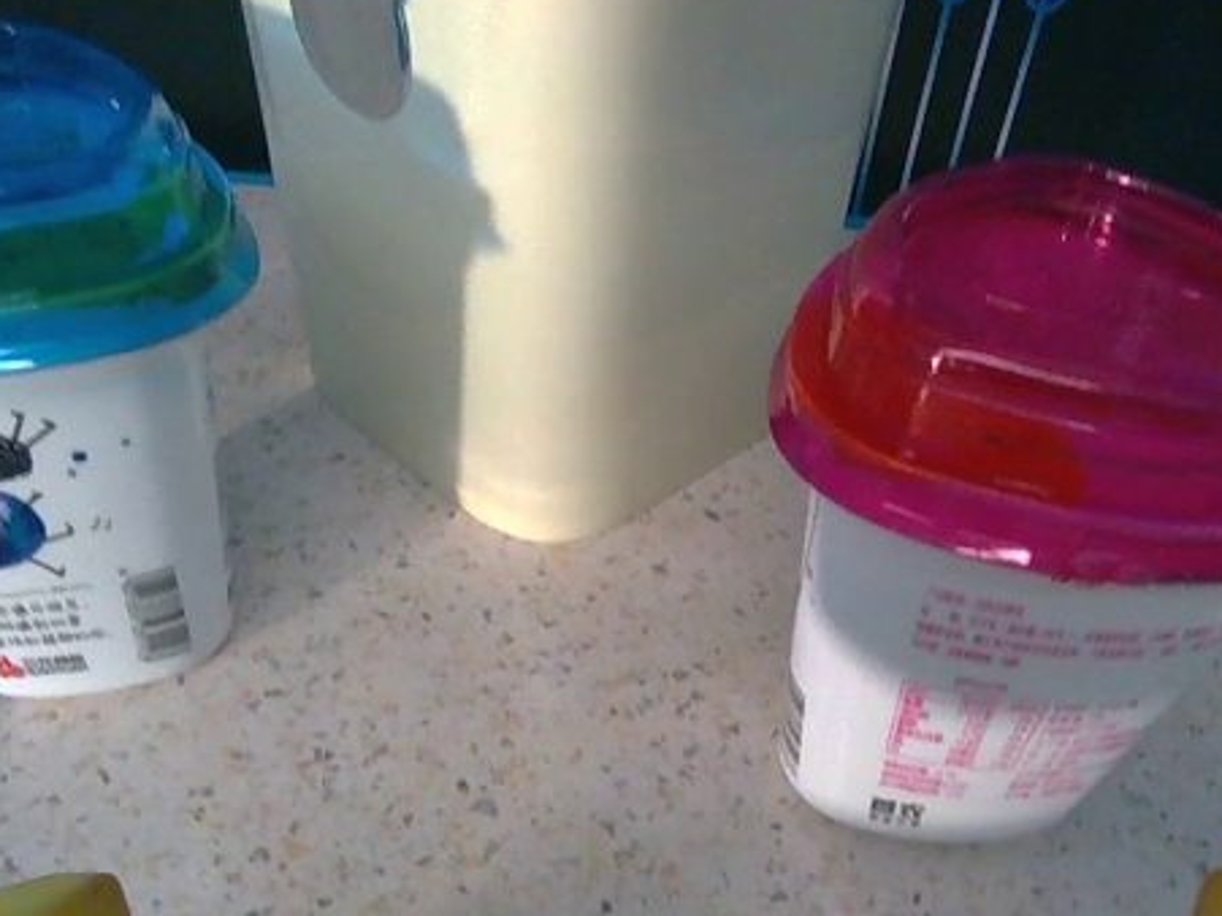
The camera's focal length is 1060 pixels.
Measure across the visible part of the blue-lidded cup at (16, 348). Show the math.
Physical size ≈ 13.1 cm
Opposite edges: (16, 25), (16, 695)
Apparent size = 695 - 25 = 670 px
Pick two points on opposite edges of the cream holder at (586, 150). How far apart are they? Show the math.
Physical size ≈ 14.2 cm
Opposite edges: (283, 208), (846, 208)
Apparent size = 846 - 283 = 563 px
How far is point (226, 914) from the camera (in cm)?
19.2
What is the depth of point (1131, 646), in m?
0.166
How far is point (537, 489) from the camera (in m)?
0.265
